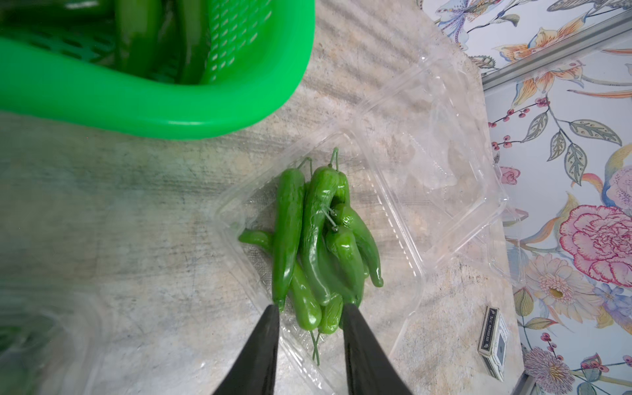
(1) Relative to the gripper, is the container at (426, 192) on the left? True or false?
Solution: false
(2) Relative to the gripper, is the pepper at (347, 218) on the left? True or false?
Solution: false
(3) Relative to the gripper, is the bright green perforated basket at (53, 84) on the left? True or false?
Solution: true
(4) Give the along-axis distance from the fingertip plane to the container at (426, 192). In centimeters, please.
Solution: ~24.6 cm
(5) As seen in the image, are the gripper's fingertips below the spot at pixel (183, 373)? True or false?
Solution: false
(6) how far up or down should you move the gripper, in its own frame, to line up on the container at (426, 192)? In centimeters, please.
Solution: 6.8 cm down
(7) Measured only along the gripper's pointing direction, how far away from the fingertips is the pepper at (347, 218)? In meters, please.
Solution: ~0.077 m
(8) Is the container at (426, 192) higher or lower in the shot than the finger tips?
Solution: higher
